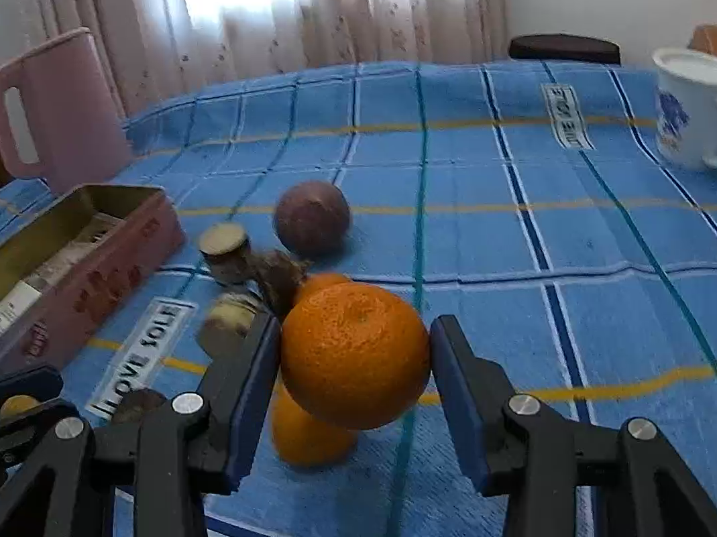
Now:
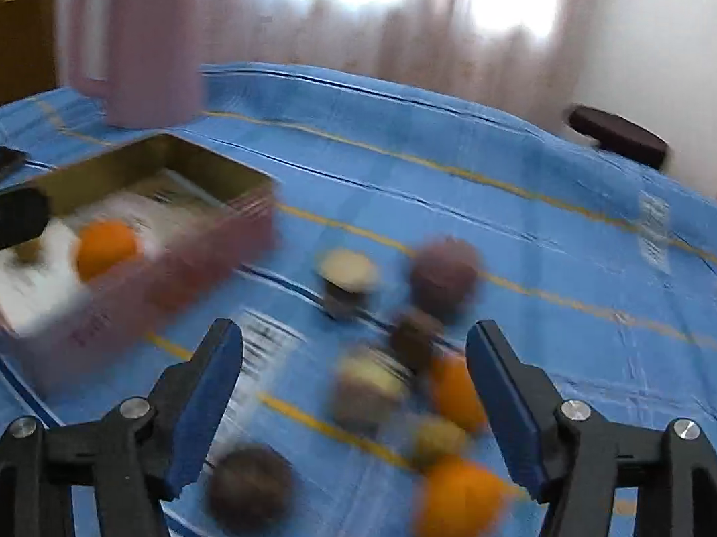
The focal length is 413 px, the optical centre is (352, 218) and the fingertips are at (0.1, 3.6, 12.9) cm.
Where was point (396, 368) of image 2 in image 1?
[247, 302]
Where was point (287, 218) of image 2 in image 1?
[194, 219]
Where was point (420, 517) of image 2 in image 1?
[278, 429]
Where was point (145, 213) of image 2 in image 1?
[79, 253]
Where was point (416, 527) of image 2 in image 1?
[278, 439]
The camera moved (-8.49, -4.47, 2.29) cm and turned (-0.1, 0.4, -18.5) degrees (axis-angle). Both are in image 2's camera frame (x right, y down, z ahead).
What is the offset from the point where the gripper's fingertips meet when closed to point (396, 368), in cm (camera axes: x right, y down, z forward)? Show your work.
Same point in image 1: (247, 302)
Lens distortion: small
Corrected for the turn = (247, 302) rotated by (0.1, -0.4, 18.5) degrees = (223, 263)
Parallax in x = 223 - 396 = -173 px
Pixels from centre = 223 - 352 = -129 px
Depth = (focal length * move right - pixels from centre * move ahead) / parallax = (413 * (-8.49) - (-129) * 2.29) / (-173) = (-3506.37 - (-295.41)) / (-173) = -3210.96 / (-173) = 18.6 cm
Right of the camera ~ 2.1 cm
Down from the camera ~ 7.1 cm
Offset = (right, down, depth) - fingertips = (2.1, 7.1, 18.6) - (0.1, 3.6, 12.9) = (2.0, 3.5, 5.7) cm
Between the fingers? no
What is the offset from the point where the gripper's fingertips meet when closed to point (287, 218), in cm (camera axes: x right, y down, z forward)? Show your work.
Same point in image 1: (194, 219)
Lens distortion: too large to triangulate
Depth by eye ~ 32.5 cm
Right of the camera = (x - centre x) * depth / focal length = (287 - 352) * 32.5 / 413 = -5.1 cm
Down from the camera = (y - centre y) * depth / focal length = (218 - 218) * 32.5 / 413 = 0.0 cm
Offset = (right, down, depth) - fingertips = (-5.1, 0.0, 32.5) - (0.1, 3.6, 12.9) = (-5.2, -3.6, 19.6) cm
Between the fingers? no
